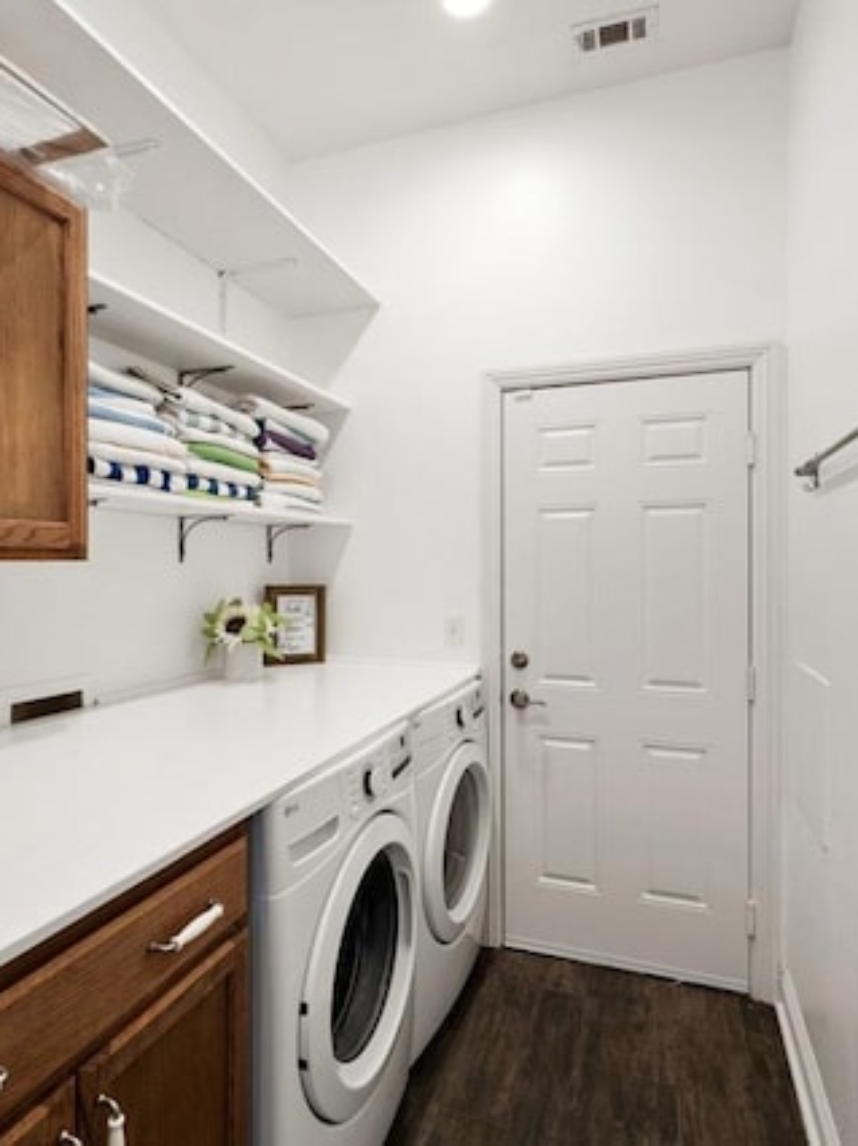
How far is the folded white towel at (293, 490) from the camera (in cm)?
241.0
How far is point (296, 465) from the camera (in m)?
2.365
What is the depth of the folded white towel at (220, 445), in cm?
203.7
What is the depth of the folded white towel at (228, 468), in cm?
198.5
